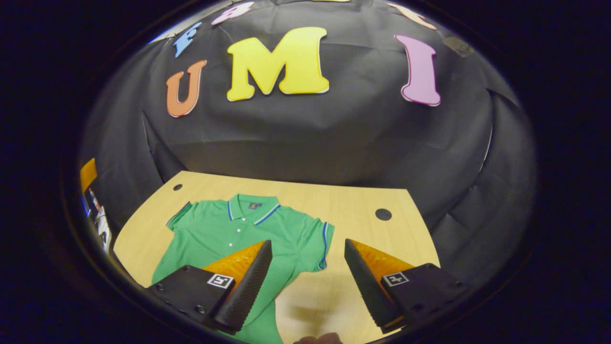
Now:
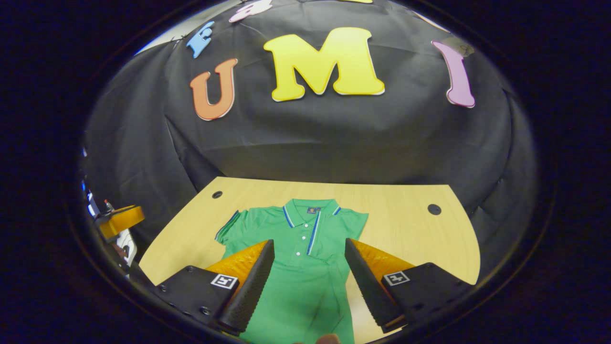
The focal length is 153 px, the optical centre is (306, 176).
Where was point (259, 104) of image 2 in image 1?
[218, 103]
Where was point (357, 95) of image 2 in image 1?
[302, 94]
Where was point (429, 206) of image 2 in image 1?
[378, 211]
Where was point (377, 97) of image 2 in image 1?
[322, 95]
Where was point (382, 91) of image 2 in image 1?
[326, 89]
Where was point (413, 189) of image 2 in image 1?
[362, 191]
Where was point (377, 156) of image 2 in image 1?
[322, 155]
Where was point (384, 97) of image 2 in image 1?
[329, 95]
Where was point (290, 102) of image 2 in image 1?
[242, 101]
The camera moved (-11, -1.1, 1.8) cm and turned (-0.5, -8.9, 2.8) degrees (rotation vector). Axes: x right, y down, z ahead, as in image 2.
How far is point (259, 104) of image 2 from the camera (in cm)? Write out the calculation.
In image 1: (218, 103)
Lens distortion: too large to triangulate
Estimated depth ≈ 45.7 cm
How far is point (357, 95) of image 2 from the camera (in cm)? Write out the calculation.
In image 1: (302, 94)
Lens distortion: too large to triangulate
Estimated depth ≈ 36.2 cm
